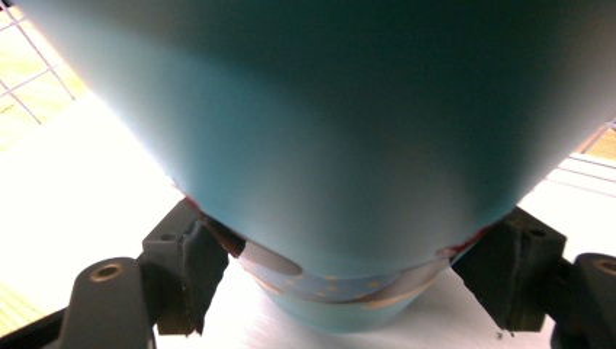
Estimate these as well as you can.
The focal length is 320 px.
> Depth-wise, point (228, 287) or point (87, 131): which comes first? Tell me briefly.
Point (228, 287), it seems.
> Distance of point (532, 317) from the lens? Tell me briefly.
Looks like 0.070 m.
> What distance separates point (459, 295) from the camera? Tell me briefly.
That's 0.123 m.
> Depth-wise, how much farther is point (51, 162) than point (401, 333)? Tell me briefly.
Around 0.055 m, I think.
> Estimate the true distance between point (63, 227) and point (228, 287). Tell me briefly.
Roughly 0.087 m.
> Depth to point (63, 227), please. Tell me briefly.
0.144 m, roughly.
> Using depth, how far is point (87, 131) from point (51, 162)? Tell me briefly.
0.026 m
